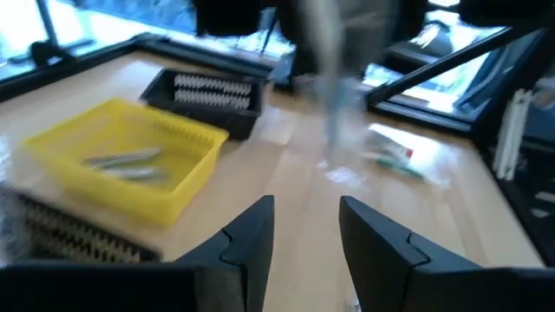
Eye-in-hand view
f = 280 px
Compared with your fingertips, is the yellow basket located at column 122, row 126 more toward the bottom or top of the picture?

The yellow basket located at column 122, row 126 is closer to the top edge than the fingertips.

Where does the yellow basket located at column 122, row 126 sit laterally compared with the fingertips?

From here, 20.2 centimetres to the left.

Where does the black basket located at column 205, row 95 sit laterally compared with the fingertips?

From here, 13.2 centimetres to the left.

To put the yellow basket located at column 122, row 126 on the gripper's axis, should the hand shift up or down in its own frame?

It's down.

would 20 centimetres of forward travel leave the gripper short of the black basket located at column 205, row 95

Yes.

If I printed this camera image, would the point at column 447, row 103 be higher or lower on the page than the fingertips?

In the camera image, the point at column 447, row 103 appears higher than the fingertips.

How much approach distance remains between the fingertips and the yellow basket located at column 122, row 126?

Estimated 23.3 centimetres.

